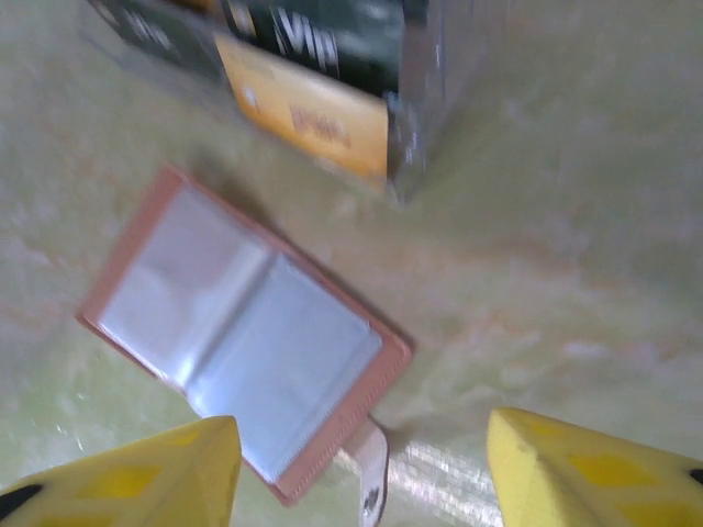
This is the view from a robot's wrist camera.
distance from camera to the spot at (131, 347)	0.23 metres
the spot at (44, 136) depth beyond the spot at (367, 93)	0.11 metres
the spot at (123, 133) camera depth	0.26 metres
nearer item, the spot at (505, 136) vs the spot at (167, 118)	the spot at (505, 136)
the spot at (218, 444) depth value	0.08 metres
